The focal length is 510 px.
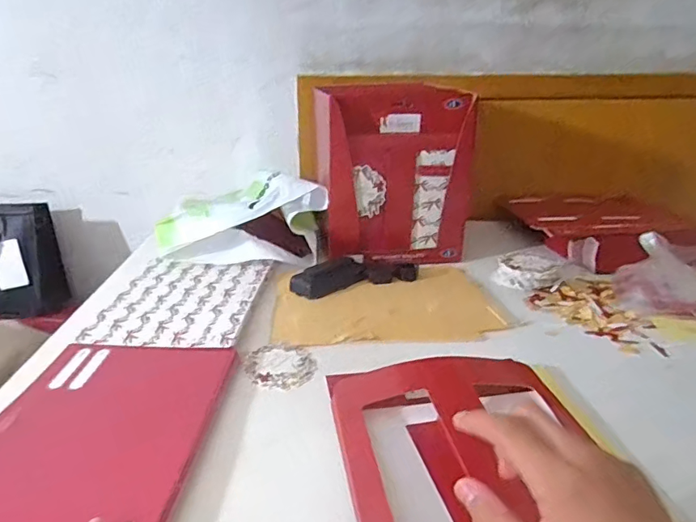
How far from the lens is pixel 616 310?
62.3 centimetres

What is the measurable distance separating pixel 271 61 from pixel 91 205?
17.56 inches

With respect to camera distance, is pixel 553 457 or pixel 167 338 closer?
pixel 553 457

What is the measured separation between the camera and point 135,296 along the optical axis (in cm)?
61.8

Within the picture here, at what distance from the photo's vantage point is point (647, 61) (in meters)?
1.041

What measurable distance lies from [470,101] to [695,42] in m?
0.595

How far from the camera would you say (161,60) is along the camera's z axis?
2.971 ft

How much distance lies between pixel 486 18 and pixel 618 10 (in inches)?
11.64

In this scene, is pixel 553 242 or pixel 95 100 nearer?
pixel 553 242

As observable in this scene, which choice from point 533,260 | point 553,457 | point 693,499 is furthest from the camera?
point 533,260

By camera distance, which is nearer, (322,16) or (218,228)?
(218,228)

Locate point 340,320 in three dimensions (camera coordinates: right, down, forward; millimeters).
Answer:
(-9, 69, 585)

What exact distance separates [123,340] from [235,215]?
24.6cm

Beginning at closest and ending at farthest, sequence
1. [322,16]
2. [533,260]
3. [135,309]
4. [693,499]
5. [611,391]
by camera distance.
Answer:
[693,499]
[611,391]
[135,309]
[533,260]
[322,16]

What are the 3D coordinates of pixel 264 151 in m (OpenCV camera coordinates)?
(-0.158, -0.205, 0.951)

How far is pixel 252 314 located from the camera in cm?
60.8

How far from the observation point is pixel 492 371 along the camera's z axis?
467 millimetres

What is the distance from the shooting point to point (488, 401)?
430mm

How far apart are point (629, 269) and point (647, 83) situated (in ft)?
1.532

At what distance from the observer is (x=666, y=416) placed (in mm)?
459

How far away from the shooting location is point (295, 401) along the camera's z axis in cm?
46.3

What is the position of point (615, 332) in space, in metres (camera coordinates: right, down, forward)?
(0.298, 0.080, 0.577)

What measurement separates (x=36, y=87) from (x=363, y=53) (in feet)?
2.028
